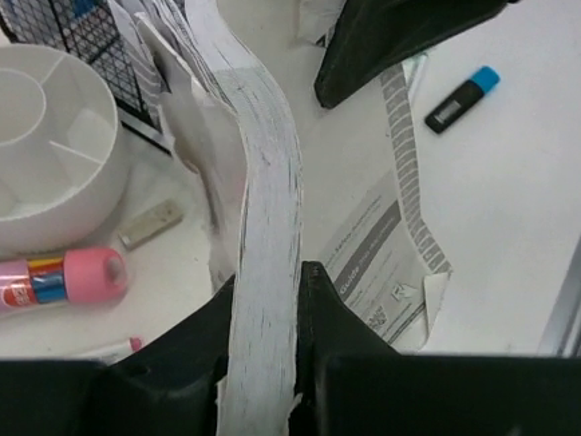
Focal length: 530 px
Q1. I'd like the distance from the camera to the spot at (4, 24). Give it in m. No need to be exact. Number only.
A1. 0.46

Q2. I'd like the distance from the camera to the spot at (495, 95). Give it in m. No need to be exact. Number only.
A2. 0.57

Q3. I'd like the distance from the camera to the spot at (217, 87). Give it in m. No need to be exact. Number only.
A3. 0.11

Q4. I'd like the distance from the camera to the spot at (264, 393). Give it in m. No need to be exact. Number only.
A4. 0.07

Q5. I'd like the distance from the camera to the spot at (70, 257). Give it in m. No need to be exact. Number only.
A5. 0.40

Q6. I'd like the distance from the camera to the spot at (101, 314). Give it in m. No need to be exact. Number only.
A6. 0.42

